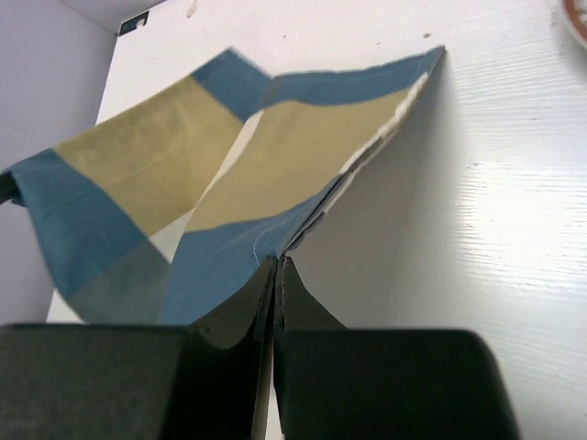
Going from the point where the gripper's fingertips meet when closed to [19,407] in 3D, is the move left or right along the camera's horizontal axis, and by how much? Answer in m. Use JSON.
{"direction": "left", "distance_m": 0.016}

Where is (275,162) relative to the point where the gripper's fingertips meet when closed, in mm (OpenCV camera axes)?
(-14, -87, 257)

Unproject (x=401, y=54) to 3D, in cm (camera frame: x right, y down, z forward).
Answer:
(11.8, -18.9, 39.3)

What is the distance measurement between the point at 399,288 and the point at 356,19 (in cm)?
32.9

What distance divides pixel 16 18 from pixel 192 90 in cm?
49.6

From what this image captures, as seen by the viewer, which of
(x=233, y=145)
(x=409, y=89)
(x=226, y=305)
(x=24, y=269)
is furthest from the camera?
(x=24, y=269)

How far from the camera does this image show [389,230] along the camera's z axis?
360 mm

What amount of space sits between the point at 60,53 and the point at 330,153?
74.9 centimetres

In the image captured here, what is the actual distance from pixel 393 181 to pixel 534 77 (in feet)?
0.49

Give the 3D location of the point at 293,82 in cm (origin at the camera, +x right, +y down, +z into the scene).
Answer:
(0.0, -18.7, 46.6)

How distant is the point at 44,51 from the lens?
2.477 feet

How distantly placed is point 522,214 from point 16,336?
0.34 metres

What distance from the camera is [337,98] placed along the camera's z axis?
0.42m

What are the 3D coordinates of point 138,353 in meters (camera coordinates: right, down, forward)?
(-0.014, 0.012, 0.032)

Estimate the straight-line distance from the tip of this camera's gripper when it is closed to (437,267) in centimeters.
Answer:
22.6

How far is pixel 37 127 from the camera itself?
2.459 feet

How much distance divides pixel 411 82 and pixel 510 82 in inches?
3.55

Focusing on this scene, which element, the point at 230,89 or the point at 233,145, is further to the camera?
the point at 230,89

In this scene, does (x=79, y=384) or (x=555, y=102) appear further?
(x=555, y=102)

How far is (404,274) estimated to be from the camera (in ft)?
1.12

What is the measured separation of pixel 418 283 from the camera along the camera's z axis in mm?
333

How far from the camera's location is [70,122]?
0.80 m

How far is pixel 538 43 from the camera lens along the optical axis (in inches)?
12.51

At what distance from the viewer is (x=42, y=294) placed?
768 mm

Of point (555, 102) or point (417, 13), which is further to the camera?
point (417, 13)

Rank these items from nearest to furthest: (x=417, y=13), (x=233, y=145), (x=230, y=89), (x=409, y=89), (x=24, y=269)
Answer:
1. (x=409, y=89)
2. (x=417, y=13)
3. (x=233, y=145)
4. (x=230, y=89)
5. (x=24, y=269)

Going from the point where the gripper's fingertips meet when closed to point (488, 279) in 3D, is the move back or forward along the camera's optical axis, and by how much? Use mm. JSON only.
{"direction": "forward", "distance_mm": 153}
